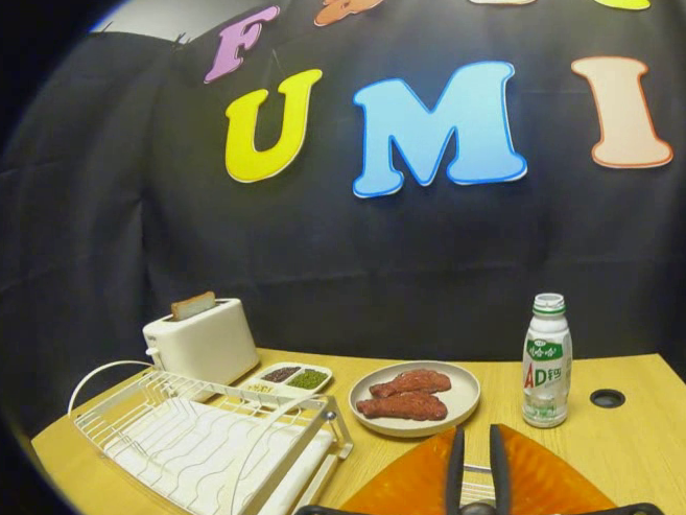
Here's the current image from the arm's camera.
Measure the spot at pixel column 510, row 132 to the small condiment tray @ column 291, row 378, straight line. Measure in centimetres.
About 64.8 cm

What's the camera's distance to the white bottle @ column 546, row 364? Measure in centimetres.
About 30.3 cm

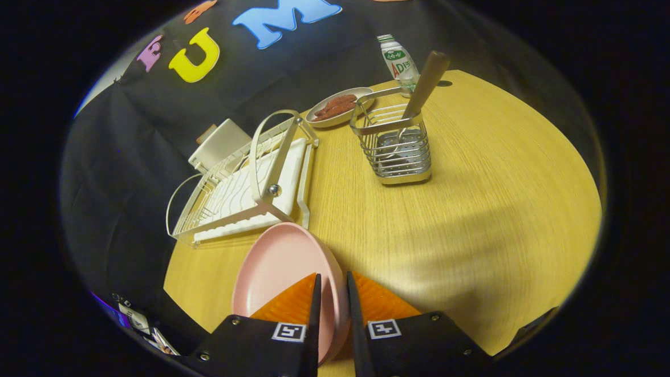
Measure the round light-wood table @ column 476, row 216 to the wooden-handled spoon @ column 427, row 82, straight line. Measure in centimetres.
About 14.2 cm

What's the camera's distance to the wooden-handled spoon @ column 427, row 82? Measure in centimetres.
About 9.9 cm

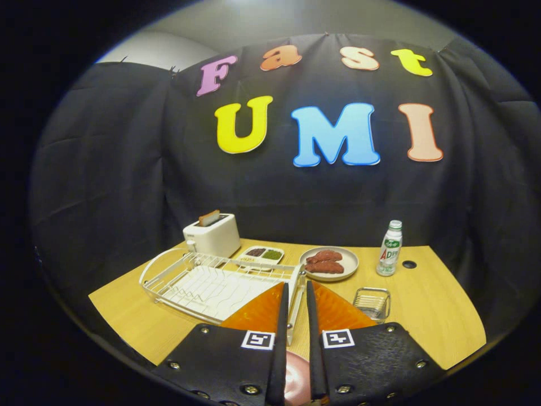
Measure the toaster @ column 212, row 234 to the bench @ column 430, row 316, straight line. Measure in centimetres.
About 69.8 cm

What's the camera's distance to the toaster @ column 212, row 234? Measure in centimetres.
About 60.4 cm

